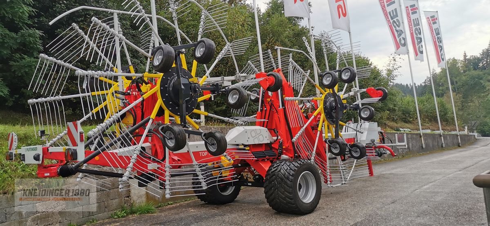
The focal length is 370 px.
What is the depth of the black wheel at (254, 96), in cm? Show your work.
Edge pixels: (254, 88), (254, 102)
Physical size ≈ 32.5 cm
Size in pixels = 102 - 88 = 14 px
Depth = focal length × physical size / size in pixels = 370 × 32.5 / 14 = 858.9 cm
